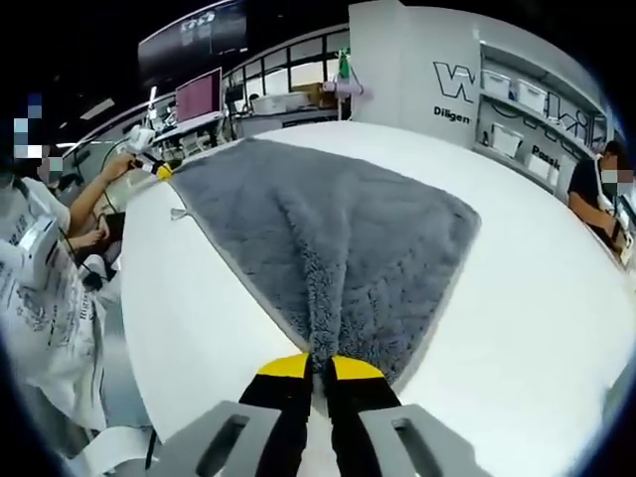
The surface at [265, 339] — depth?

13.6 centimetres

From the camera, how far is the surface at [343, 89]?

179.9 centimetres

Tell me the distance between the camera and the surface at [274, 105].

191.2 centimetres

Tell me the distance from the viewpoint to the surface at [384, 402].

6.1 centimetres

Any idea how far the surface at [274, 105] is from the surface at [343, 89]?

80.0 centimetres

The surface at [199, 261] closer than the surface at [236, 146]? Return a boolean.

True

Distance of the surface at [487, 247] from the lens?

19.8 centimetres

